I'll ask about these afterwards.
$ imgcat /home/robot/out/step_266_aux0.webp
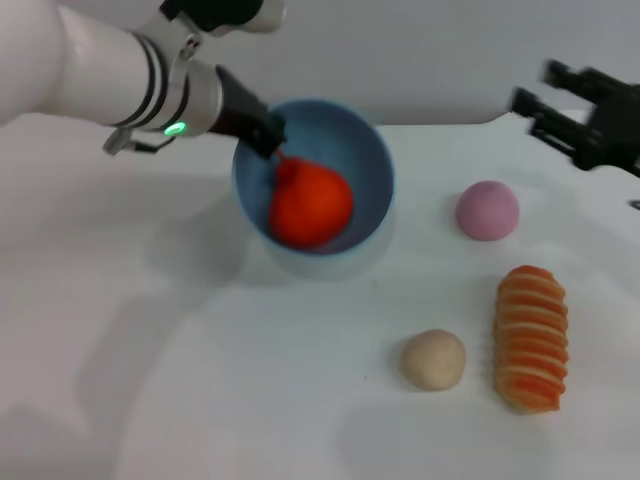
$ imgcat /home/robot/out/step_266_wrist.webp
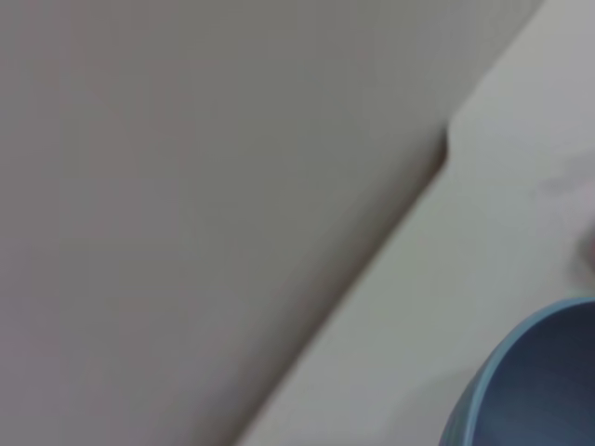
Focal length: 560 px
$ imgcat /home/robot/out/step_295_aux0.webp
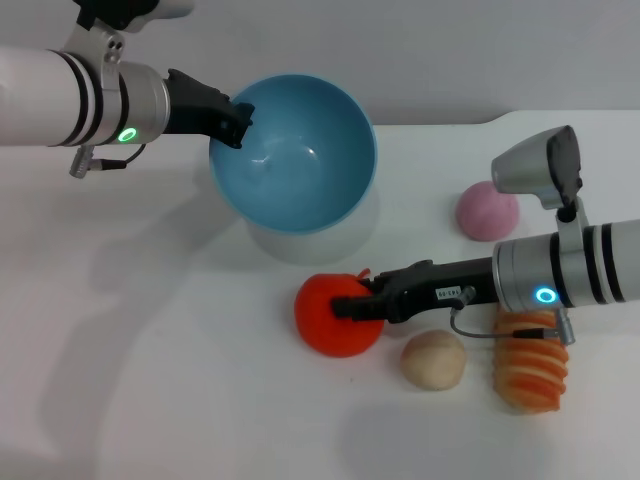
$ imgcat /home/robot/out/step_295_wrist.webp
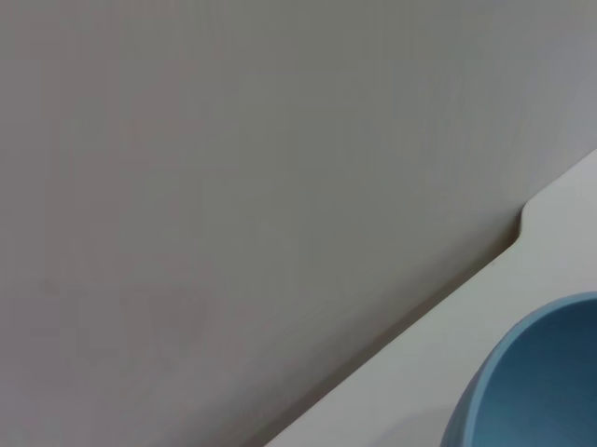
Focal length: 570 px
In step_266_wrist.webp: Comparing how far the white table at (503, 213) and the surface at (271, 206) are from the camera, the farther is the white table at (503, 213).
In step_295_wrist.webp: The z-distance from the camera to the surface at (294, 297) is 35.8cm.
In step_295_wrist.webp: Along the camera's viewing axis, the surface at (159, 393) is 31.8cm out.
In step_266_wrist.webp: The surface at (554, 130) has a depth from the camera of 45.6cm.
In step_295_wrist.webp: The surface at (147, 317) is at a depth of 28.8cm.
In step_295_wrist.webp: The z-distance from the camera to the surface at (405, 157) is 36.7cm.
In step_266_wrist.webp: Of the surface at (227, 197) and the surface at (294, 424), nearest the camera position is the surface at (227, 197).
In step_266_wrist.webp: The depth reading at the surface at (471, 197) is 43.8cm.
